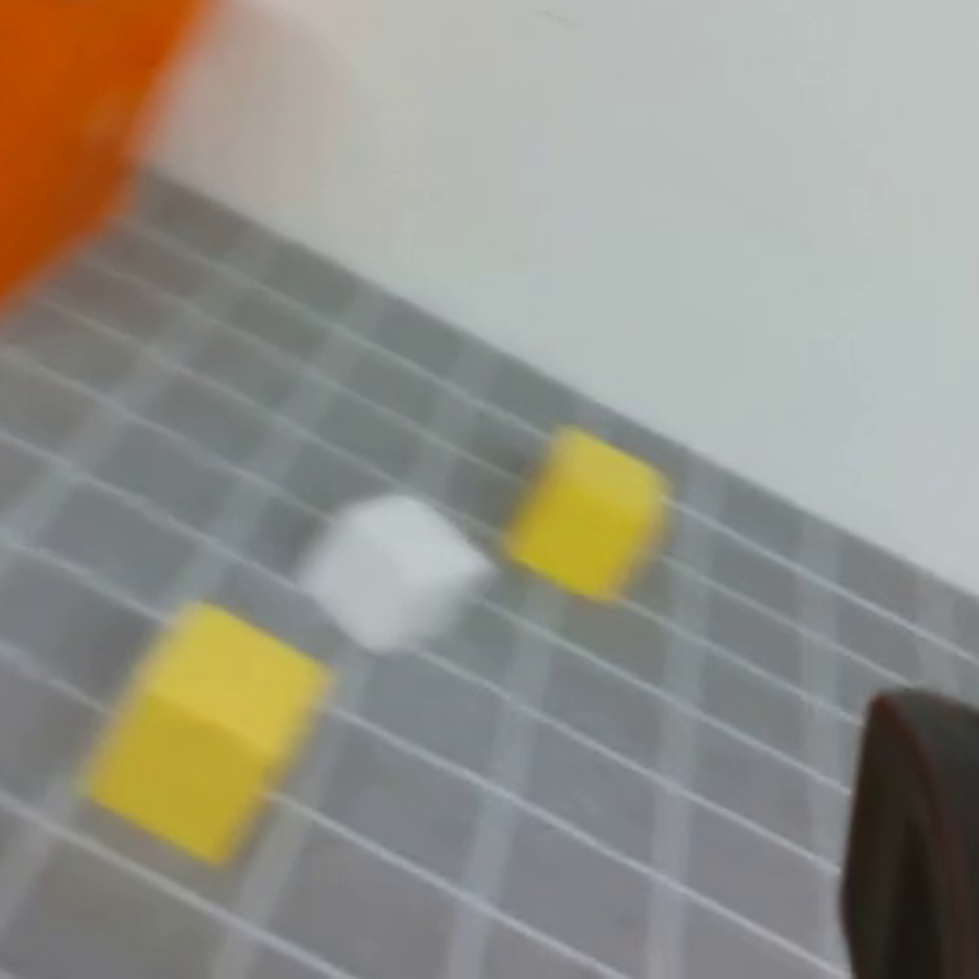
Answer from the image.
the yellow cube @ (212, 724) breadth: 1.4 inches.
